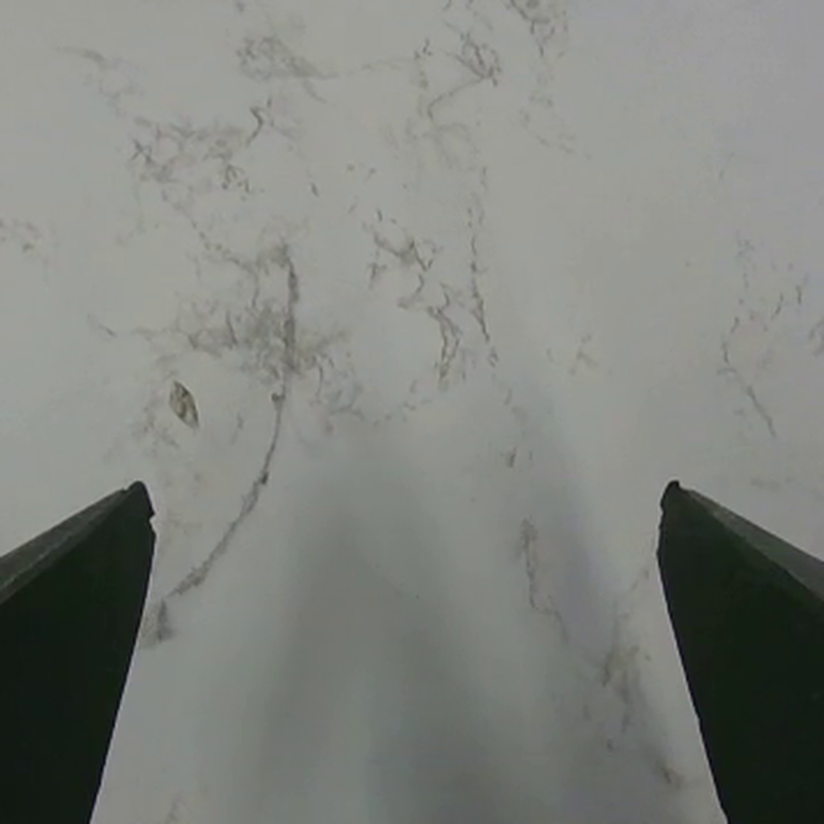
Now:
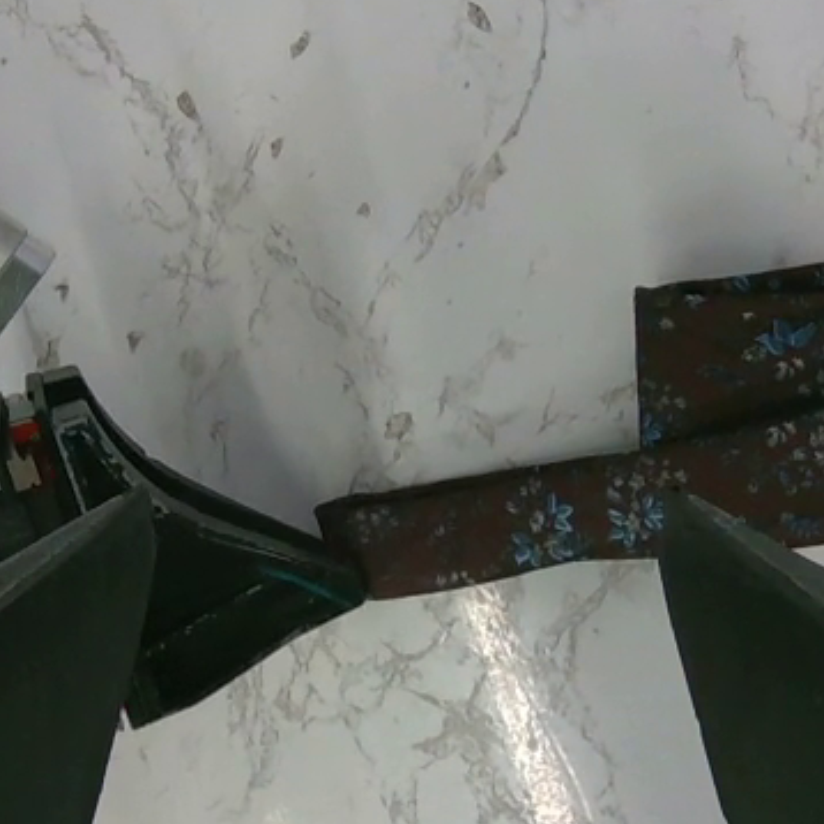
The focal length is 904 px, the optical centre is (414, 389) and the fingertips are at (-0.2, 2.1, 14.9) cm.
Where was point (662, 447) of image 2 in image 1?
out of view
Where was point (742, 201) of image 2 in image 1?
[517, 764]
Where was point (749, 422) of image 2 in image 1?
out of view
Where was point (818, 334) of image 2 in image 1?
out of view
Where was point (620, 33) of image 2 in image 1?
[375, 478]
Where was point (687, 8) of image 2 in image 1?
[467, 468]
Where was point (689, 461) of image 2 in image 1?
out of view
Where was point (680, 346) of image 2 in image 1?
out of view
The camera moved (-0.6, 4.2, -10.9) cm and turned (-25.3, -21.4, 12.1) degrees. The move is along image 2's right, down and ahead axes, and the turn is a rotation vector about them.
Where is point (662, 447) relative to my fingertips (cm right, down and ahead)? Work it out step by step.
Same point in image 1: out of view, so can't triangulate
Estimated depth ≈ 27.2 cm
Right of the camera = (x − centre x) × depth / focal length = (662 − 414) × 27.2 / 904 = 7.5 cm
Down from the camera = (y − centre y) × depth / focal length = (447 − 389) × 27.2 / 904 = 1.7 cm
Offset = (right, down, depth) − fingertips = (7.5, 1.7, 27.2) − (-0.2, 2.1, 14.9) = (7.7, -0.4, 12.3) cm
Would the fingertips close on that exact spot? no
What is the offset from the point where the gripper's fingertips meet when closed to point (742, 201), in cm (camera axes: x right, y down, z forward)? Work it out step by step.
Same point in image 1: (517, 764)
Lens distortion: small
Corrected for the turn = (517, 764) rotated by (25.3, 21.4, -12.1) degrees = (913, 295)
Parallax in x = 913 − 742 = 171 px
Pixels from centre = 913 − 414 = 499 px
Depth = (focal length × move right − pixels from centre × move ahead) / parallax = (904 × (-0.6) − 499 × (-10.9)) / 171 = (-542.4 − (-5439.1)) / 171 = 4896.7 / 171 = 28.6 cm
Right of the camera = (x − centre x) × depth / focal length = (742 − 414) × 28.6 / 904 = 10.4 cm
Down from the camera = (y − centre y) × depth / focal length = (201 − 389) × 28.6 / 904 = -5.9 cm
Offset = (right, down, depth) − fingertips = (10.4, -5.9, 28.6) − (-0.2, 2.1, 14.9) = (10.6, -8.0, 13.7) cm
Would the fingertips close on that exact spot? no
